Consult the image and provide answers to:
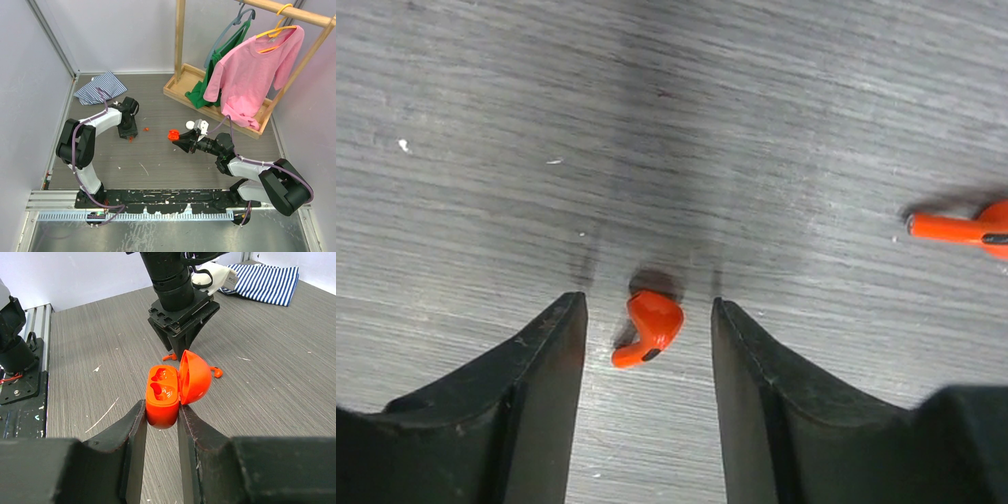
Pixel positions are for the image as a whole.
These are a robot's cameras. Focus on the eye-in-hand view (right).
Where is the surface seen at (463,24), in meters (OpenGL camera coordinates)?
(-0.045, 0.049, -0.111)

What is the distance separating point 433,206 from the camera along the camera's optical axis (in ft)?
0.450

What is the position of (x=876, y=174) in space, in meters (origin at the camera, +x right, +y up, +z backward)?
(0.051, 0.019, -0.134)

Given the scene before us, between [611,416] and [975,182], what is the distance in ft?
0.439

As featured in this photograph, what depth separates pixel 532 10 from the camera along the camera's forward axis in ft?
0.361

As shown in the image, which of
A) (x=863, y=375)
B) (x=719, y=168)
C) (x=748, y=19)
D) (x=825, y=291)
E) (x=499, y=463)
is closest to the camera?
(x=499, y=463)

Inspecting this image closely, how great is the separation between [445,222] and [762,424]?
10.1cm

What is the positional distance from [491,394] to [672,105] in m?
0.076

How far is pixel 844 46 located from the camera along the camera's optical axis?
0.116 meters

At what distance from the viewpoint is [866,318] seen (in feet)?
0.533

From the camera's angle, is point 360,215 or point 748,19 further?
point 360,215

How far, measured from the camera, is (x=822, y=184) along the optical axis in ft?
0.445

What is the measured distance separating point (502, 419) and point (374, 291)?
4.28 inches

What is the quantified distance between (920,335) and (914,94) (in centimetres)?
7.9

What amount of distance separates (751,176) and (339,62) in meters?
0.099

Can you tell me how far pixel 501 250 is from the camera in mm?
146

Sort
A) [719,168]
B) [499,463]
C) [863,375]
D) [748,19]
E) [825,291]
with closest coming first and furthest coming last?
[499,463]
[748,19]
[719,168]
[825,291]
[863,375]

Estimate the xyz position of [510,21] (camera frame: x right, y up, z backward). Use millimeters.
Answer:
(-35, 49, -111)

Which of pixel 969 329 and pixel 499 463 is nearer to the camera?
pixel 499 463

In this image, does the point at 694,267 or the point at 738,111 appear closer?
the point at 738,111

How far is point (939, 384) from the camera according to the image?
181 millimetres

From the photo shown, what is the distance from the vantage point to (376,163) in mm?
130

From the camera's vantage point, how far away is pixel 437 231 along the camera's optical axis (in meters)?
0.142
